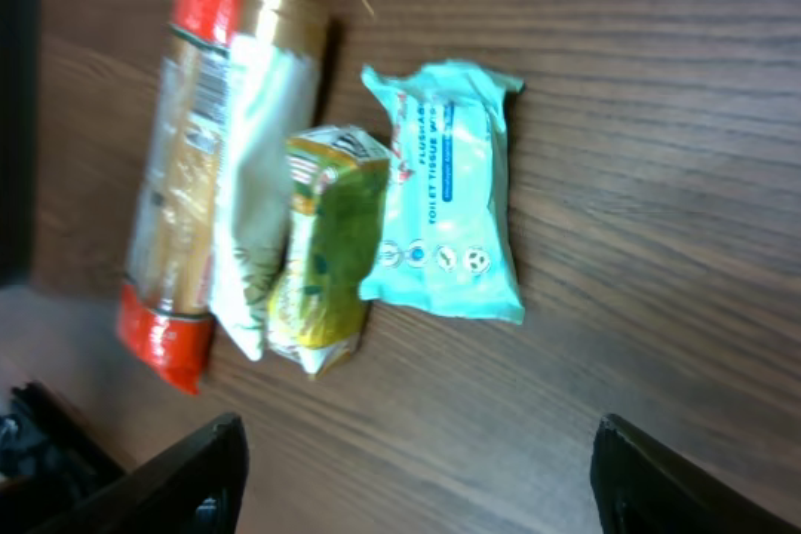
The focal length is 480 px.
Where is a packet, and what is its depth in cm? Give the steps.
Location: (318, 309)
Edges: (312, 374), (341, 128)
Apparent size = sqrt((341 - 312)**2 + (374 - 128)**2) = 248 px
Real size ~ 13.5 cm
Depth = focal length * real size / apparent size = 480 * 13.5 / 248 = 26.1 cm
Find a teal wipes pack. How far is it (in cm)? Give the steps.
Location: (442, 272)
Edges: (441, 315), (444, 63)
Apparent size = sqrt((444 - 441)**2 + (315 - 63)**2) = 252 px
Real size ~ 12.2 cm
Depth = focal length * real size / apparent size = 480 * 12.2 / 252 = 23.2 cm
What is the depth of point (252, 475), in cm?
36.8
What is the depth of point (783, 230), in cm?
19.0
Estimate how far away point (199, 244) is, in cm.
32.1
